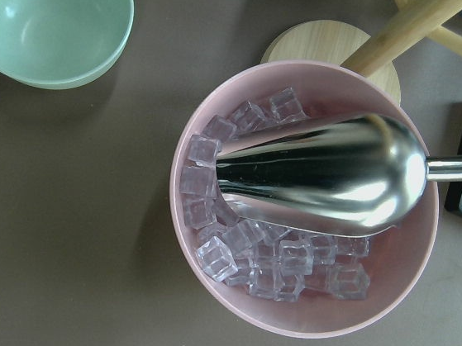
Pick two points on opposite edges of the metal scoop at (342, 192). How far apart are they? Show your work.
Actual size ≈ 8.8 cm
Edges: (335, 116), (346, 235)
Size in the image = sqrt((346 - 335)^2 + (235 - 116)^2) = 120 px
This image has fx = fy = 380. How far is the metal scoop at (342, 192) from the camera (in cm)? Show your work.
Depth = focal length * actual size / size in the image = 380 * 8.8 / 120 = 27.9 cm
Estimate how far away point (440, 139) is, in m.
0.40
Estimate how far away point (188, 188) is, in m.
0.29
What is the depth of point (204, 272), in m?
0.28
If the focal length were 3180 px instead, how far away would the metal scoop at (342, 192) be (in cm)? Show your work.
Depth = focal length * actual size / size in the image = 3180 * 8.8 / 120 = 233.2 cm
